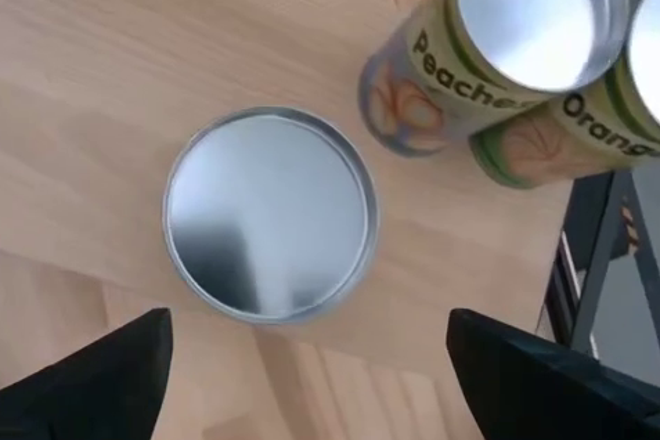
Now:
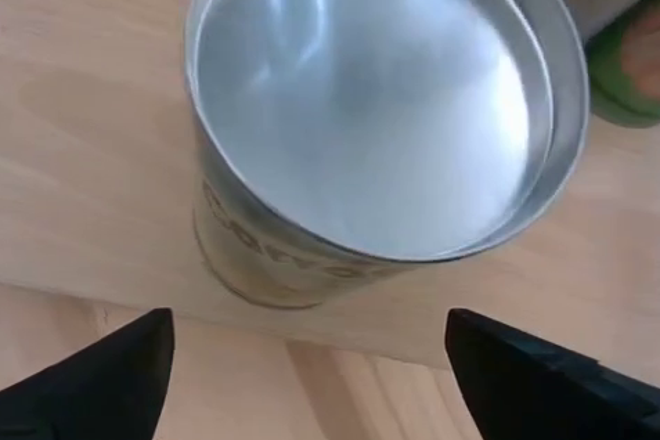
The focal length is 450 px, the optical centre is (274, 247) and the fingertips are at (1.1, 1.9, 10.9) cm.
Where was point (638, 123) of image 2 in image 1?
[513, 186]
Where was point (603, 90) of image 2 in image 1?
[491, 159]
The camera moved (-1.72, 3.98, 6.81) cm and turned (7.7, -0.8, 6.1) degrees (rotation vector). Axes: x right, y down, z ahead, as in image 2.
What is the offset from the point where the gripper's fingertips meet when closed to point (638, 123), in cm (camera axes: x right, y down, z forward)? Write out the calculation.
In image 1: (513, 186)
Lens distortion: small
Without the rotation = (513, 186) rotated by (-7.7, 0.8, -6.1) degrees = (513, 221)
Shift in x = 513 - 638 = -125 px
Pixels from centre = 513 - 274 = 239 px
Depth = (focal length · move right - pixels from centre · move ahead) / shift = (450 · (-1.72) - 239 · 6.81) / (-125) = (-774 - 1627.59) / (-125) = -2401.59 / (-125) = 19.2 cm
Right of the camera ≈ 15.8 cm
Down from the camera ≈ -5.4 cm
Offset = (right, down, depth) - fingertips = (15.8, -5.4, 19.2) - (1.1, 1.9, 10.9) = (14.7, -7.3, 8.3) cm
Is that point where the fingertips would close? no
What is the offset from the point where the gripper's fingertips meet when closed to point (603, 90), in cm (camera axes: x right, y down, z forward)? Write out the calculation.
In image 1: (491, 159)
Lens distortion: small
Without the rotation = (491, 159) rotated by (-7.7, 0.8, -6.1) degrees = (487, 198)
Shift in x = 487 - 603 = -116 px
Pixels from centre = 487 - 274 = 213 px
Depth = (focal length · move right - pixels from centre · move ahead) / shift = (450 · (-1.72) - 213 · 6.81) / (-116) = (-774 - 1450.53) / (-116) = -2224.53 / (-116) = 19.2 cm
Right of the camera ≈ 14.3 cm
Down from the camera ≈ -6.8 cm
Offset = (right, down, depth) - fingertips = (14.3, -6.8, 19.2) - (1.1, 1.9, 10.9) = (13.2, -8.7, 8.3) cm
Is that point where the fingertips would close? no
